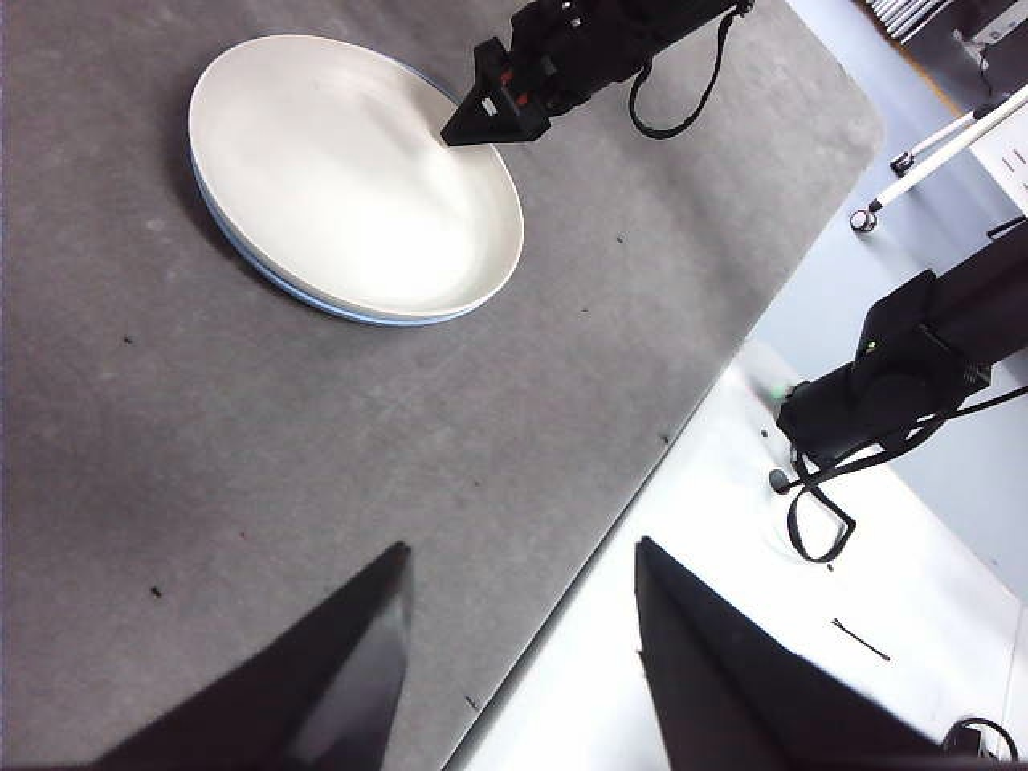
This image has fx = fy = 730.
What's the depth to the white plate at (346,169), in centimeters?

46.0cm.

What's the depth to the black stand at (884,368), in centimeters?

46.1cm.

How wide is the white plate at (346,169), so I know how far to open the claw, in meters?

0.204m.

